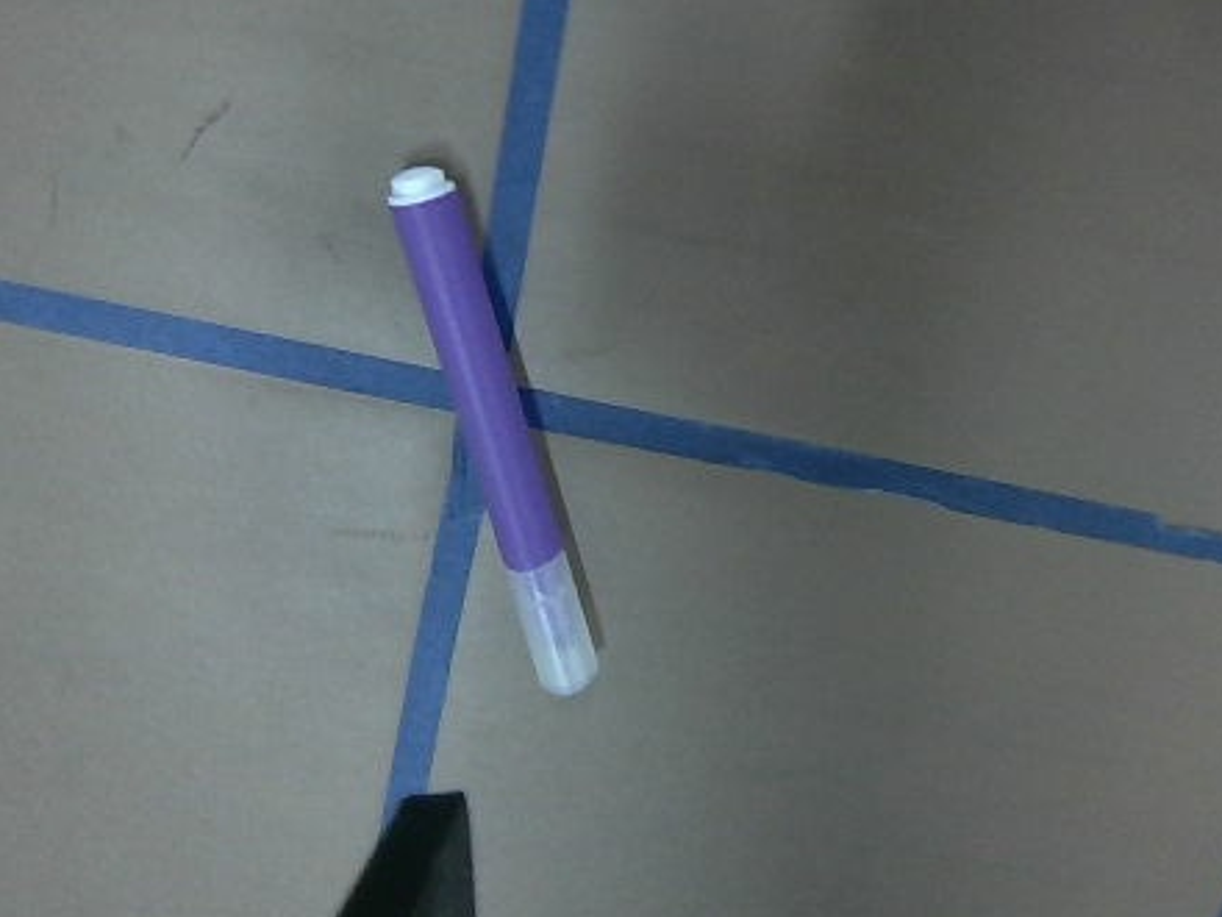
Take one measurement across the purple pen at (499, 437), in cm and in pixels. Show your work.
Real span ≈ 13.7 cm
Opposite edges: (414, 167), (579, 689)
Apparent span = √((579 − 414)² + (689 − 167)²) = 547 px
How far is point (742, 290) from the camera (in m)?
0.31
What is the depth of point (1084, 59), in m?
0.30
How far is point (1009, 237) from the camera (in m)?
0.31
